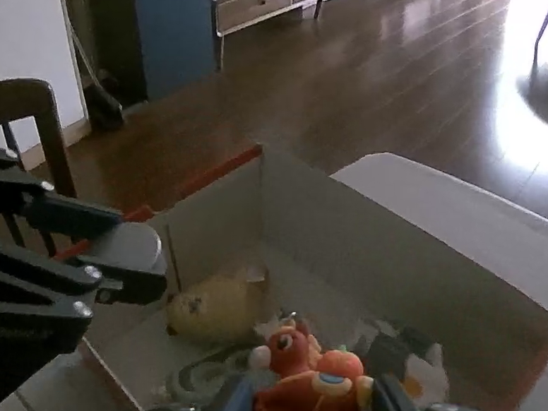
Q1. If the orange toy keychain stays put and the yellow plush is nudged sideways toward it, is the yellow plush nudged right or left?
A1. right

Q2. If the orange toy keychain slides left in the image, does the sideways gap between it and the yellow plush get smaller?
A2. yes

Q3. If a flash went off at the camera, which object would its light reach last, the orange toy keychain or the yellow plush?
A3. the yellow plush

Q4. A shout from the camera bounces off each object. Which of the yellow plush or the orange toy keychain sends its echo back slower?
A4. the yellow plush

